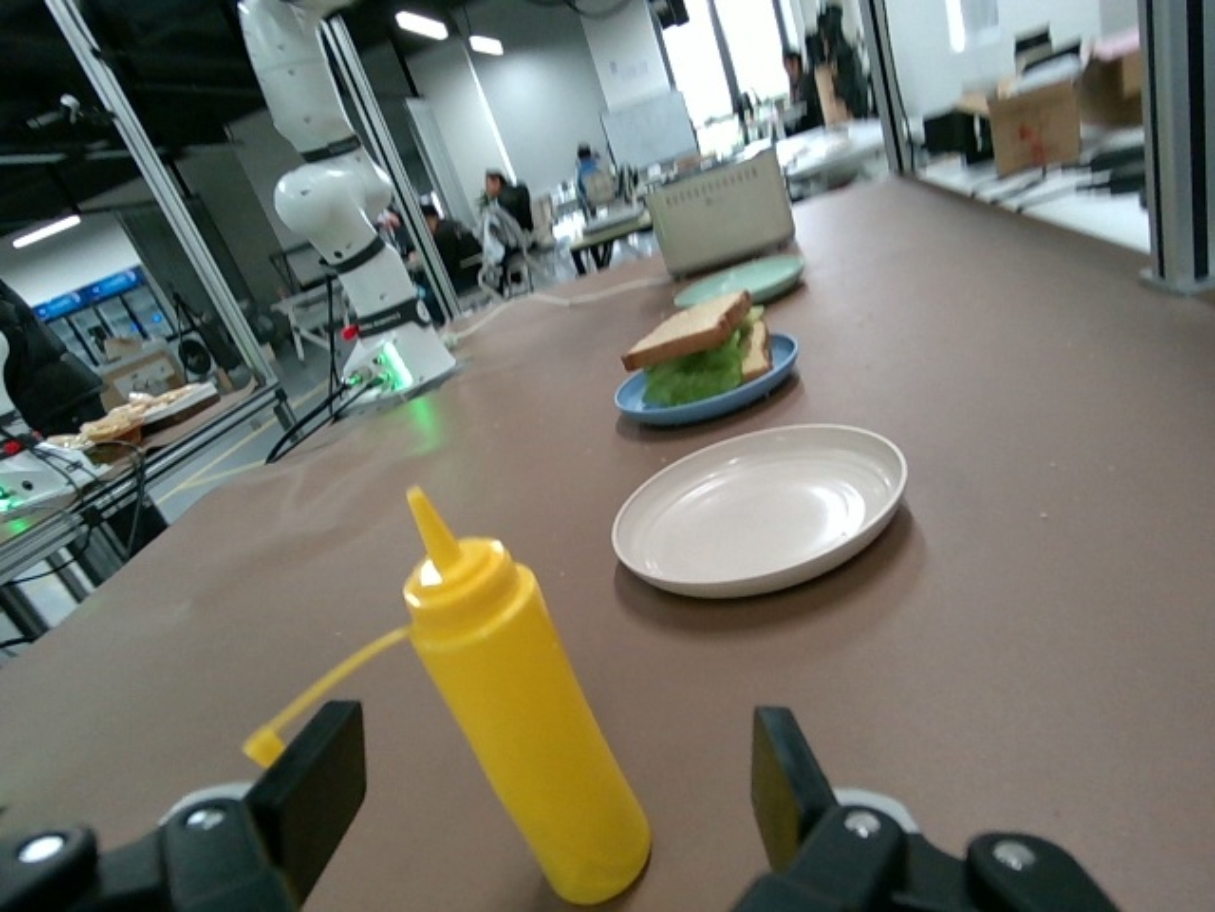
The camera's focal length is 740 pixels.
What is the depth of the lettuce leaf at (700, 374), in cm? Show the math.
True size ≈ 10.8 cm
Edges: (643, 398), (742, 357)
Apparent size = sqrt((742 - 643)^2 + (398 - 357)^2) = 107 px
Distance = focal length * true size / apparent size = 740 * 10.8 / 107 = 74.7 cm
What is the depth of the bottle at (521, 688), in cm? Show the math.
True size ≈ 4.4 cm
Edges: (455, 719), (571, 666)
Apparent size = sqrt((571 - 455)^2 + (719 - 666)^2) = 128 px
Distance = focal length * true size / apparent size = 740 * 4.4 / 128 = 25.4 cm
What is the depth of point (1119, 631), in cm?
32.1
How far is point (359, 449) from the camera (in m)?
1.047
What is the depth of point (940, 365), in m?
0.644
